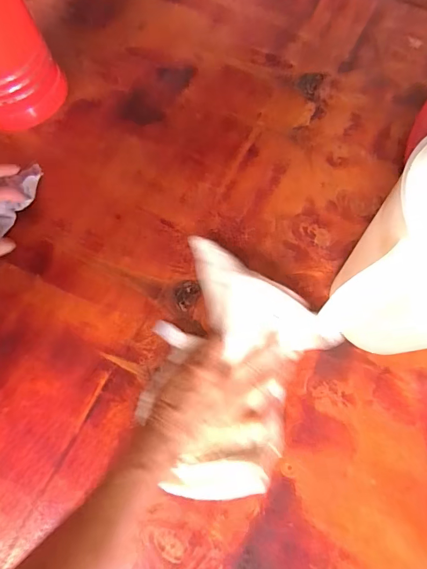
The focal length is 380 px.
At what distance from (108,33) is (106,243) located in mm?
360

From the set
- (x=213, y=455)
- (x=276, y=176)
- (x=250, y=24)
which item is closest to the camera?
(x=213, y=455)

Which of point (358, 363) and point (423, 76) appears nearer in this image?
point (358, 363)

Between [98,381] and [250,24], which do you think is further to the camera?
[250,24]

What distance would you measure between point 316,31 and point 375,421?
0.554m

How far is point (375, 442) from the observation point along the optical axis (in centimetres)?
39.7

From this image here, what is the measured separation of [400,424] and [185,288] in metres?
0.263

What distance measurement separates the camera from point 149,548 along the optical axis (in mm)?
378

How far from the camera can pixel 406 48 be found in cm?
55.4

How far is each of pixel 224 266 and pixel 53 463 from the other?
0.865 feet

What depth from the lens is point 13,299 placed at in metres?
0.450

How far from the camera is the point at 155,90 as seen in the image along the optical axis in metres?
0.537

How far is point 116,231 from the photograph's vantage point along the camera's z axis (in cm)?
47.3

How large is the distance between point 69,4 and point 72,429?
642 mm

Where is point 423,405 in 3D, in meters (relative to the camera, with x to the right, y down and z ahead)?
(0.215, 0.121, 0.407)

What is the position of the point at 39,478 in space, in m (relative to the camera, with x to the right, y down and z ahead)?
(-0.172, 0.188, 0.397)

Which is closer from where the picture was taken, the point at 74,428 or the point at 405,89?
the point at 74,428

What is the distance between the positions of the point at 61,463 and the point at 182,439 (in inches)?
5.35

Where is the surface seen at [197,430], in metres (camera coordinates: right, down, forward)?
(-0.015, 0.134, 0.374)

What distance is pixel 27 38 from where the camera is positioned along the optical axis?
42.9 centimetres

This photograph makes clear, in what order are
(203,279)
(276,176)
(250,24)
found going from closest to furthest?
(203,279)
(276,176)
(250,24)

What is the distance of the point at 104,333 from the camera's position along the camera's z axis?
0.434 meters

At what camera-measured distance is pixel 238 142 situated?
505 mm
